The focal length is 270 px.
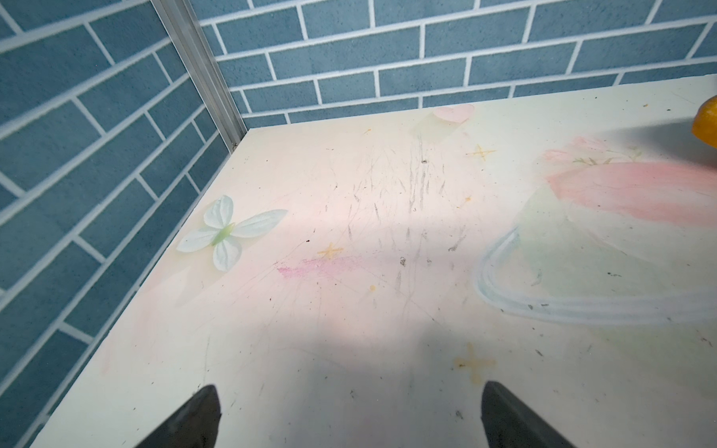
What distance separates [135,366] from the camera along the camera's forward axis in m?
0.192

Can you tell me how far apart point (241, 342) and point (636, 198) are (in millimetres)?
331

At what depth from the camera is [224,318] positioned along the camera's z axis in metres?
0.207

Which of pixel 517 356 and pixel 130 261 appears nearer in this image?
pixel 517 356

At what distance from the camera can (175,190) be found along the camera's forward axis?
0.350 m

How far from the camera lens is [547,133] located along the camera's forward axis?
305 millimetres

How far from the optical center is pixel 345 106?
16.53 inches

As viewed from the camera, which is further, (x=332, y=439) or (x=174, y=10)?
(x=174, y=10)

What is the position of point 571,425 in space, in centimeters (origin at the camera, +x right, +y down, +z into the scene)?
(10.8, 9.5, 13.3)

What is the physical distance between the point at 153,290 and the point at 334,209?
0.607 feet

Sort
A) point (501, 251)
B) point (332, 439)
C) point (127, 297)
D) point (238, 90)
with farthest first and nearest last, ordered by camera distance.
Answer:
point (238, 90), point (127, 297), point (501, 251), point (332, 439)

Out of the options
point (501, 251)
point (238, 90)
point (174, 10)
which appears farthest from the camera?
point (238, 90)

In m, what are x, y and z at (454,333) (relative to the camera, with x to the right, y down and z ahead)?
(0.062, 0.067, 0.173)

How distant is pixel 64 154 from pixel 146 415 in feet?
0.758

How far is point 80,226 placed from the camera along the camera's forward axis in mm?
245

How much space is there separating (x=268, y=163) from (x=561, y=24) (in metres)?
0.384

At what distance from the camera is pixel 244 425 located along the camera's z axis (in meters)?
0.153

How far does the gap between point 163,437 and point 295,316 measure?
5.24 inches

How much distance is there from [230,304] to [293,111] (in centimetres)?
31.7

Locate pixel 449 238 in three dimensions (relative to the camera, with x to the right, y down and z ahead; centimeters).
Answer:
(7.6, 1.2, 22.7)

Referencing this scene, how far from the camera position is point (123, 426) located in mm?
163

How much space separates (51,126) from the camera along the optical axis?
0.232 metres

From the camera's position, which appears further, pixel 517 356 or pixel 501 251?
pixel 501 251
